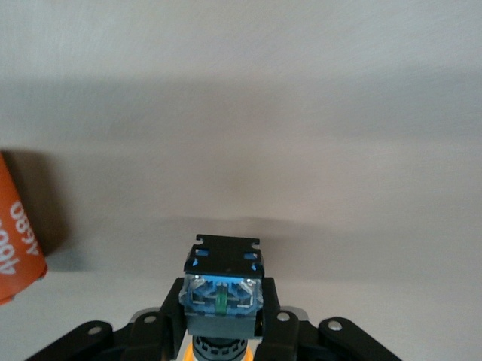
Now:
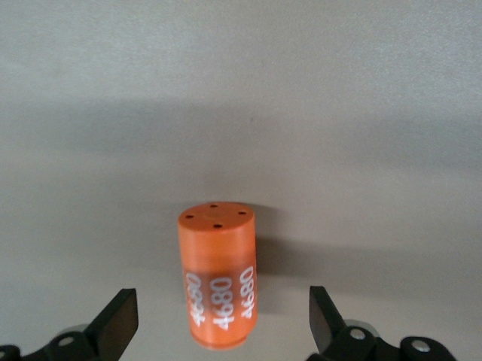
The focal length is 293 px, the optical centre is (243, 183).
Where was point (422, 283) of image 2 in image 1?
[207, 218]
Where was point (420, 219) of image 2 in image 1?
[183, 148]
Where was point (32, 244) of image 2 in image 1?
out of view
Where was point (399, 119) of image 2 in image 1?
[126, 32]
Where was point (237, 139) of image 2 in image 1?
out of view
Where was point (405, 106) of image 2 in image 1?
[128, 14]
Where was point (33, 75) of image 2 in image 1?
out of view
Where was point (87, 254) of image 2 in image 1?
out of view
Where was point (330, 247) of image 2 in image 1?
[105, 188]
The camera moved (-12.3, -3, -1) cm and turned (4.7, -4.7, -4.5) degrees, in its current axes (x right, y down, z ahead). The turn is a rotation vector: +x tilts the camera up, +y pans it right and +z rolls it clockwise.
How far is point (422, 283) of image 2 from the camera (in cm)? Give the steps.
Same point in image 1: (207, 218)
Lens distortion: small
Corrected for the turn = (207, 218) rotated by (-4.7, 4.7, 4.5) degrees = (227, 240)
Disparity in x = 227 - 422 = -195 px
Pixels from centre = 227 - 243 = -16 px
Depth = (focal length · move right - pixels from centre · move ahead) / disparity = (293 · (-12.3) - (-16) · (-1)) / (-195) = (-3603.9 - 16) / (-195) = -3619.9 / (-195) = 18.6 cm
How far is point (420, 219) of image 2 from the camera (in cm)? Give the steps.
Same point in image 1: (183, 148)
Lens distortion: small
Corrected for the turn = (183, 148) rotated by (-4.7, 4.7, 4.5) degrees = (210, 169)
Disparity in x = 210 - 420 = -210 px
Pixels from centre = 210 - 243 = -33 px
Depth = (focal length · move right - pixels from centre · move ahead) / disparity = (293 · (-12.3) - (-33) · (-1)) / (-210) = (-3603.9 - 33) / (-210) = -3636.9 / (-210) = 17.3 cm
